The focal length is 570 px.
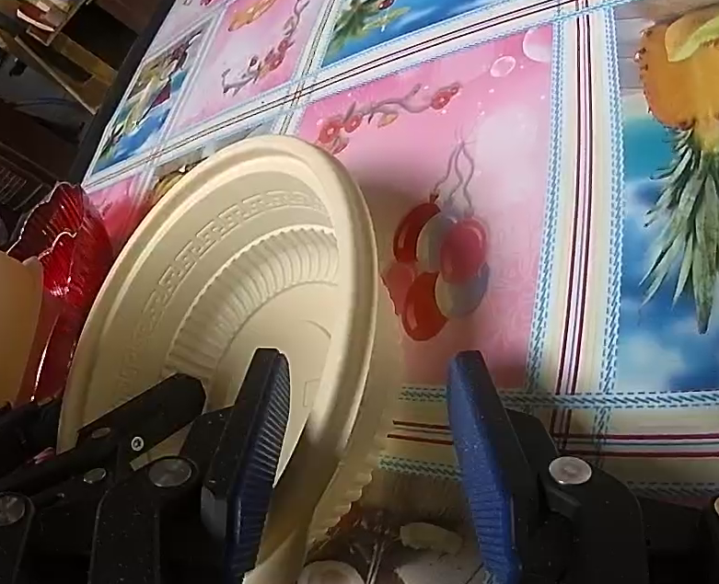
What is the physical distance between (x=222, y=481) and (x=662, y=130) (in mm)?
133

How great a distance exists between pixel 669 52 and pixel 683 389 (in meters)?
0.097

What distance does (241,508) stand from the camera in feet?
0.257

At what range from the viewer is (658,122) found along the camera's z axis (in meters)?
0.132

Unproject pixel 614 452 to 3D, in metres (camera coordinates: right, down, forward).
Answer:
(0.055, 0.036, 0.111)

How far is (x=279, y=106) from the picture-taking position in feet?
0.882

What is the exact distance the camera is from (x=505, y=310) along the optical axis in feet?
0.474

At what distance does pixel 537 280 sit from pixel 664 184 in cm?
4.2

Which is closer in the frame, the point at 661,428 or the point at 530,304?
the point at 661,428

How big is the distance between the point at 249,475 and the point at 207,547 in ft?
0.050

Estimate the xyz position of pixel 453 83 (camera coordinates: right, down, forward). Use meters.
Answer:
(0.034, -0.075, 0.192)

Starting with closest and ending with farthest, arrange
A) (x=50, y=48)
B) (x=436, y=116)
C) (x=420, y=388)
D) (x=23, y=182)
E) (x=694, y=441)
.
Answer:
(x=694, y=441) → (x=420, y=388) → (x=436, y=116) → (x=50, y=48) → (x=23, y=182)

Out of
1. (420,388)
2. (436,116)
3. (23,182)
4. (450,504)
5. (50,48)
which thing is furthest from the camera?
(23,182)

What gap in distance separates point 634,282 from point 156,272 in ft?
0.537

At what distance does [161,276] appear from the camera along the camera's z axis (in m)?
0.206

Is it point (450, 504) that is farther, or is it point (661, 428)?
point (450, 504)

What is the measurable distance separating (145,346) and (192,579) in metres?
0.149

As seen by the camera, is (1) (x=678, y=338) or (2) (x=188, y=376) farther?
(2) (x=188, y=376)

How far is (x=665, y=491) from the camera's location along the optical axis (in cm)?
10.0

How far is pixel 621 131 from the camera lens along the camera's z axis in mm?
140

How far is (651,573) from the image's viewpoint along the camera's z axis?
6.7cm

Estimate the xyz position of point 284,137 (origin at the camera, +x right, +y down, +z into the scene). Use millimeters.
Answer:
(-23, -46, 165)

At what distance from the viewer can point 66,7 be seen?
1.660m
